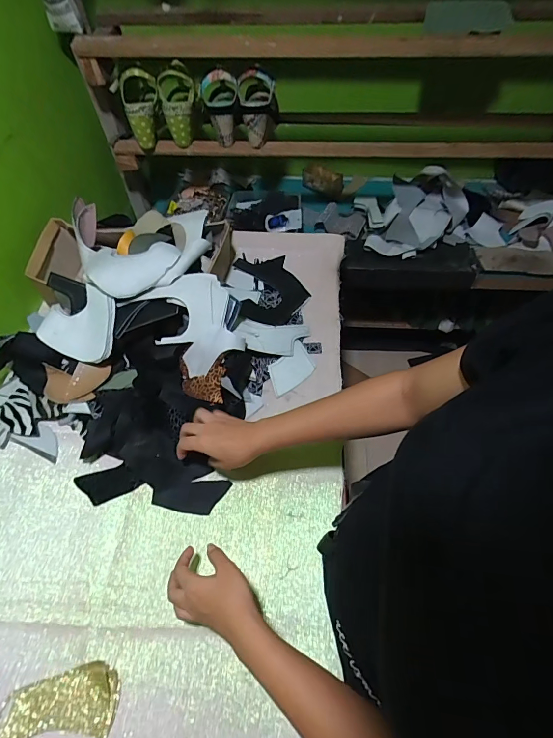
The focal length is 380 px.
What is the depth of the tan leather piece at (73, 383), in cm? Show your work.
Edges: (45, 386), (107, 380)
Physical span ~ 10.3 cm
Apparent span = sqrt((107 - 45)**2 + (386 - 380)**2) = 62 px
Depth = focal length * physical span / apparent span = 380 * 10.3 / 62 = 63.1 cm
